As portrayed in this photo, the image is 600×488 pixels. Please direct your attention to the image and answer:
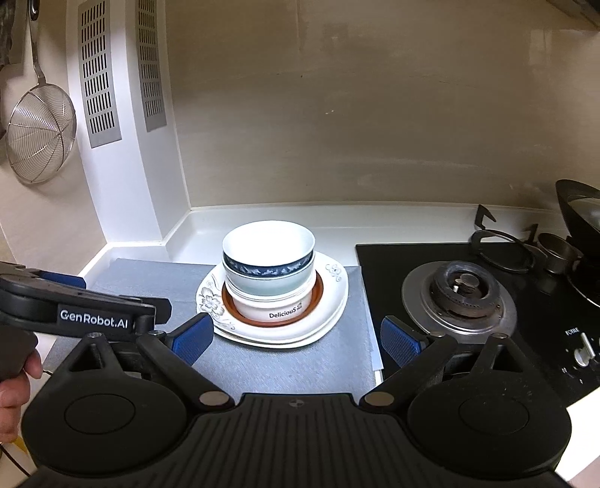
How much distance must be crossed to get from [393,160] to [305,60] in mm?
263

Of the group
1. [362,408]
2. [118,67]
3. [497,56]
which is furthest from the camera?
[497,56]

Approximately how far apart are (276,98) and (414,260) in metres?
0.394

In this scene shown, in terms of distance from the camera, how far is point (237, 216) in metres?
0.593

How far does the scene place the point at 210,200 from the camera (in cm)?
58.8

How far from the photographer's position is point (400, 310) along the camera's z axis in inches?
14.86

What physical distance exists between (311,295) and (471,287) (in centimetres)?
23.5

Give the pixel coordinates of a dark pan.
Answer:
(581,233)

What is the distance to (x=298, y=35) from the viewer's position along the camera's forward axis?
1.303 feet

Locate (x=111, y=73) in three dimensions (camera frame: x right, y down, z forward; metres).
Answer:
(-0.301, -0.290, 0.304)

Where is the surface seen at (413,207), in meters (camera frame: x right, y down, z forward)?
(0.248, -0.099, 0.565)

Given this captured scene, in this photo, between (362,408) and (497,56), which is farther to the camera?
(497,56)

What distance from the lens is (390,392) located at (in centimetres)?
6.0

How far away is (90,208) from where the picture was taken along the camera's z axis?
42.8cm

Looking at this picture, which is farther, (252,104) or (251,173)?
(251,173)

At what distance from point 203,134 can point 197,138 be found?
0.053ft

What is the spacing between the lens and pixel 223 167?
54.7cm

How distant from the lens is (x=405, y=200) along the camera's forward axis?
22.57 inches
